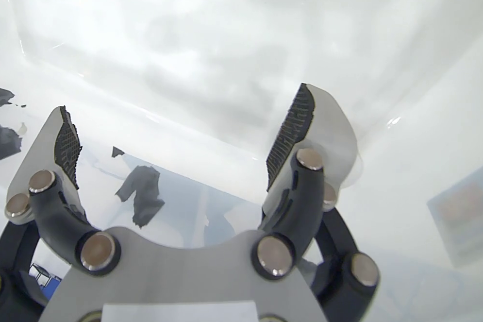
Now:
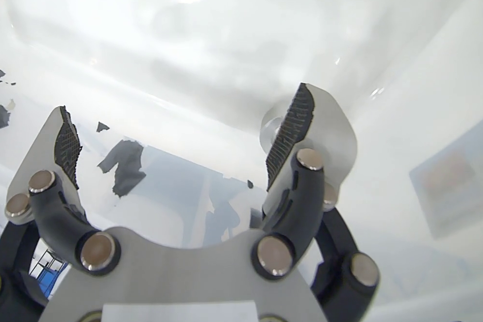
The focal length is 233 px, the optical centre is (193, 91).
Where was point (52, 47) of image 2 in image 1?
[63, 67]
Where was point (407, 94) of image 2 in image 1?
[419, 123]
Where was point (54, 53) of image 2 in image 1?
[64, 73]
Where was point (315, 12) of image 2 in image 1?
[338, 47]
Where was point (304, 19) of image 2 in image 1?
[326, 52]
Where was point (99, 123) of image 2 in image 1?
[114, 148]
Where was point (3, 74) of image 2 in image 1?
[12, 95]
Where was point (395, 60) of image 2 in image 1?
[410, 93]
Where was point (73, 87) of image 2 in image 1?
[84, 109]
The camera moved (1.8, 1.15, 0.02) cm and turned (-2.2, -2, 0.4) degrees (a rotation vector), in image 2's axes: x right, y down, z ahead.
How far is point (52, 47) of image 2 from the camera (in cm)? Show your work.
Match in image 1: (63, 67)
Lens distortion: small
Without the rotation = (63, 67) rotated by (2.2, 2, -0.4) degrees = (73, 59)
Shift in x = 73 - 52 = 21 px
Pixels from centre = 73 - 193 = -120 px
Depth = (focal length * move right - pixels from centre * move ahead) / shift = (233 * 1.8 - (-120) * 0.02) / 21 = (419.4 - (-2.4)) / 21 = 421.8 / 21 = 20.1 cm
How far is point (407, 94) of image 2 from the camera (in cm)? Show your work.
Match in image 1: (419, 123)
Lens distortion: too large to triangulate
Depth ~ 12.2 cm
